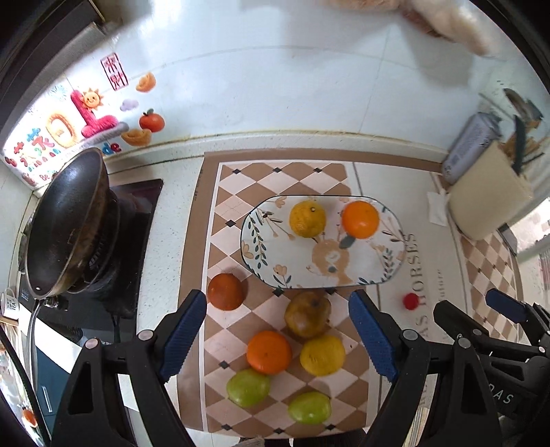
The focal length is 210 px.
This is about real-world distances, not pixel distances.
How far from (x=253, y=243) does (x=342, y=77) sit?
330mm

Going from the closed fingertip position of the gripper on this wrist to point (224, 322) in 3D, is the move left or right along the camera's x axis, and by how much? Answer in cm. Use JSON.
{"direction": "left", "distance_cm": 8.1}

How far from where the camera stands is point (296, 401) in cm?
22.6

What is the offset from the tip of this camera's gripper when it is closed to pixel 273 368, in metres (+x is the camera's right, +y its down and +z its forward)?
(-0.004, 0.141, 0.105)

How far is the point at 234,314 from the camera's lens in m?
0.308

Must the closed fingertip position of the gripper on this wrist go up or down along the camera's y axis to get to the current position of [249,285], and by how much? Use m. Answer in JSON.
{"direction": "down", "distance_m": 0.048}

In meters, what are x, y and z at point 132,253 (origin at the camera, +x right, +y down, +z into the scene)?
(-0.284, 0.039, 0.345)

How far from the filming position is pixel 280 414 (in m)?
0.238

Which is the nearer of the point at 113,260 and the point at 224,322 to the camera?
the point at 224,322

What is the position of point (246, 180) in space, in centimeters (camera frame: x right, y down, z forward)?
(-6.0, -10.6, 40.9)

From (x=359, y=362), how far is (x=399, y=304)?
120 mm

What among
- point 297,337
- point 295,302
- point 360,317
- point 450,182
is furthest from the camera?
point 450,182

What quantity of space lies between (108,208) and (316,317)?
38.1 cm

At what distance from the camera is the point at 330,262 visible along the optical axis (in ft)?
1.084

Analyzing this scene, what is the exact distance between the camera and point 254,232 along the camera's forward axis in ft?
1.131

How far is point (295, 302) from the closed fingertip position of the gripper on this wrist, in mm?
147

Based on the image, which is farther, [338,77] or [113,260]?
[113,260]

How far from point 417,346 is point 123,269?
0.448 meters

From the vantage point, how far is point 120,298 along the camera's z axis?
0.307m

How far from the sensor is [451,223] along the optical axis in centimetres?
36.3

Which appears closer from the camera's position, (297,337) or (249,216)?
(297,337)

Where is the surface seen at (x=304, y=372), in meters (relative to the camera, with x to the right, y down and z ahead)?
(0.042, 0.211, 0.269)

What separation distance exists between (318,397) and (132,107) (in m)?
0.603

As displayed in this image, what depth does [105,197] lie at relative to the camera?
259 mm

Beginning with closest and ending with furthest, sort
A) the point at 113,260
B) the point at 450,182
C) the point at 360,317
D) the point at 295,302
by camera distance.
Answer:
the point at 360,317 < the point at 295,302 < the point at 113,260 < the point at 450,182

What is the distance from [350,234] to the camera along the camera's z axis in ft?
1.083

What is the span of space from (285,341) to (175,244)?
0.830 ft
